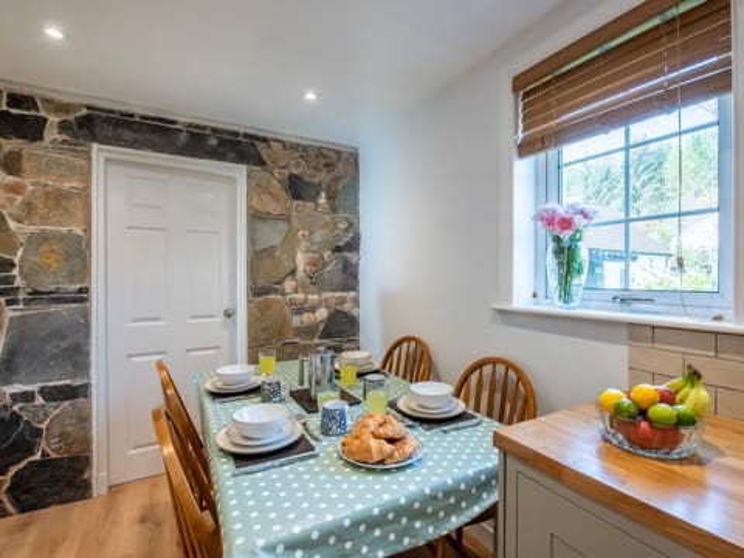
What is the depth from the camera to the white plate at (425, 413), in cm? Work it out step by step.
Opposite edges: (396, 406), (465, 410)
True size across the view: about 24.8 cm
Size in the image = sqrt((465 - 396)^2 + (410 - 406)^2) = 69 px
Focal length: about 380 px
Distance from the camera = focal length * true size / size in the image = 380 * 24.8 / 69 = 136.6 cm
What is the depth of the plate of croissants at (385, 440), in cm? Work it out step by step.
Opposite edges: (339, 445), (420, 445)
True size across the view: about 22.1 cm
Size in the image = 420 - 339 = 81 px
Distance from the camera = focal length * true size / size in the image = 380 * 22.1 / 81 = 103.7 cm
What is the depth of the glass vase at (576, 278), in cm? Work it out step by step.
Opposite edges: (577, 242), (577, 307)
True size across the view: about 26.2 cm
Size in the image = 307 - 242 = 65 px
Distance from the camera = focal length * true size / size in the image = 380 * 26.2 / 65 = 153.2 cm
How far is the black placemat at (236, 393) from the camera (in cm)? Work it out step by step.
Opposite edges: (204, 390), (259, 390)
True size across the view: about 23.5 cm
Size in the image = 259 - 204 = 55 px
Distance from the camera = focal length * true size / size in the image = 380 * 23.5 / 55 = 162.4 cm
